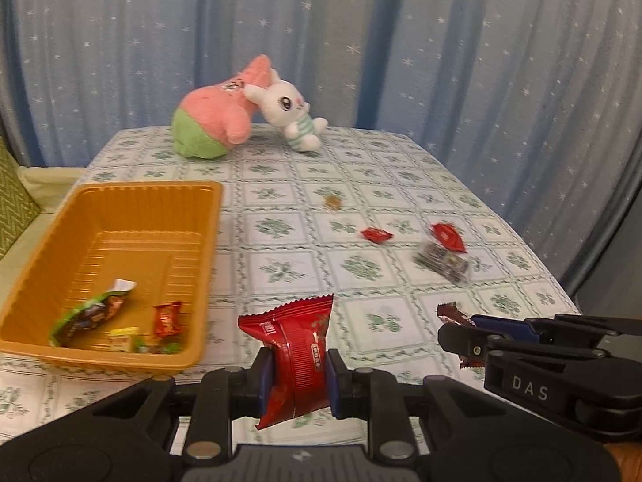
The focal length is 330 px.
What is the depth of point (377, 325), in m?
0.36
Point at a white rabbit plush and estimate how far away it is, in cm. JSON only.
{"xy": [283, 108], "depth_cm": 58.1}
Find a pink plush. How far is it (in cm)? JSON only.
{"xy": [220, 108], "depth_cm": 53.0}
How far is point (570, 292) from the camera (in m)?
1.10
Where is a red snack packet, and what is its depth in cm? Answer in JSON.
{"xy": [293, 327], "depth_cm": 15.6}
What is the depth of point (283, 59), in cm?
79.1
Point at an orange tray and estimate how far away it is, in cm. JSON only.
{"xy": [151, 234], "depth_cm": 42.2}
